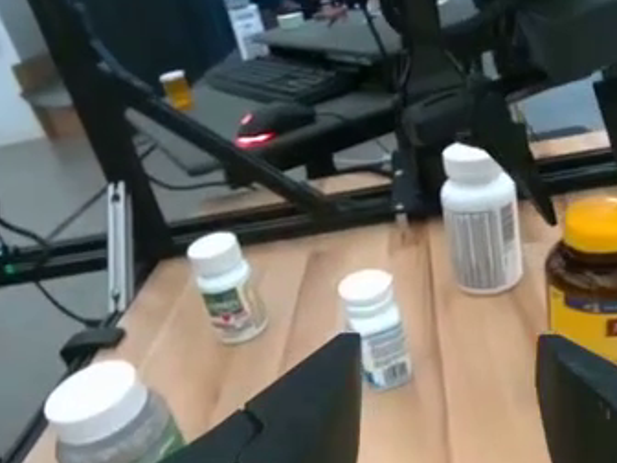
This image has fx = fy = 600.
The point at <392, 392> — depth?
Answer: Close to 44.4 centimetres.
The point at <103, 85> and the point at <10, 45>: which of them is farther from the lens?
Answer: The point at <10, 45> is further.
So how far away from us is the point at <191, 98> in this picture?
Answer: Its depth is about 127.5 centimetres.
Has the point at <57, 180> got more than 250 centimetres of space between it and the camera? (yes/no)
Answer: yes
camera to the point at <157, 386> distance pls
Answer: It's 53.5 centimetres away.
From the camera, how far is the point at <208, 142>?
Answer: 70.4 centimetres or so.
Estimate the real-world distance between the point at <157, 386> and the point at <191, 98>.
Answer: Looks like 85.0 centimetres.
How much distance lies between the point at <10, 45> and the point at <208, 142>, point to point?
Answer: Straight line: 526.9 centimetres.
